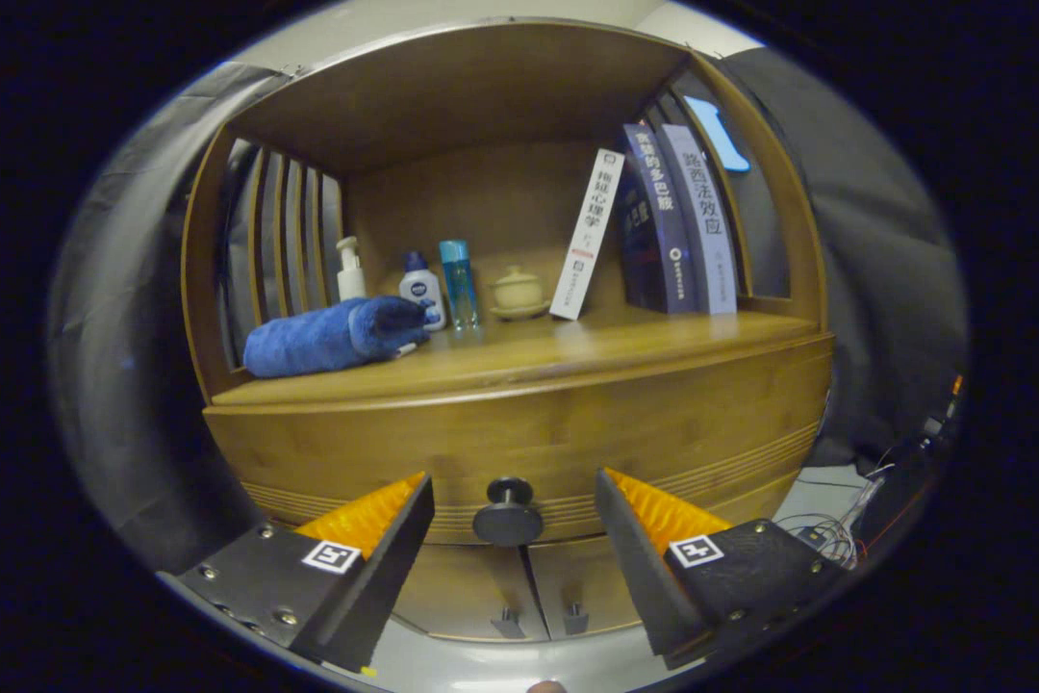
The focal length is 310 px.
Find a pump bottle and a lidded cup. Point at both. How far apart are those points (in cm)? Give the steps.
Pump bottle: pixel (349, 271), depth ≈ 39.3 cm
Lidded cup: pixel (519, 292), depth ≈ 39.8 cm
Offset across the image ≈ 24.8 cm
Depth offset = 39.8 - 39.3 = 0.5 cm
Distance = √(offset across the image² + depth offset²) = √(24.8² + 0.5²) = 24.8 cm
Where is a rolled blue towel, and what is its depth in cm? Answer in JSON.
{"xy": [331, 336], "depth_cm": 22.0}
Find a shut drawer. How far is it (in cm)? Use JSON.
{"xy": [567, 433], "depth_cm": 17.1}
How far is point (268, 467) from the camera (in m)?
0.190
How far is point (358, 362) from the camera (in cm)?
23.7
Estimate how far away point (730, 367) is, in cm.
16.5
